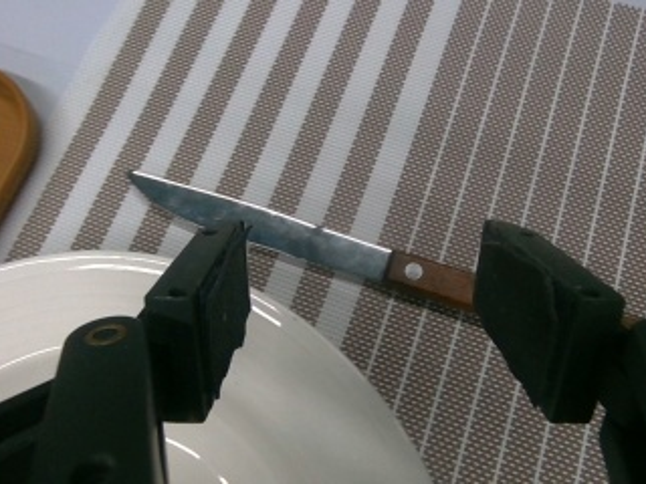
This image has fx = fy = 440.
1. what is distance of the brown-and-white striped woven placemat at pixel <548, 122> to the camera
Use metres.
The depth is 0.179 metres.
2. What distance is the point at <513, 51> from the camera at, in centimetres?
Somewhere near 18.8 centimetres.
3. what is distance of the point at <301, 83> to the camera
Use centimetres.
It's about 18.8 centimetres away.
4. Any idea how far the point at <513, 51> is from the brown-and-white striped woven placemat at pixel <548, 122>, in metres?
Roughly 0.036 metres in a straight line.
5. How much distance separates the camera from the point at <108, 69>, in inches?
Around 7.5 inches.
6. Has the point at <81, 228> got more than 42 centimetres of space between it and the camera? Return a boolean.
False
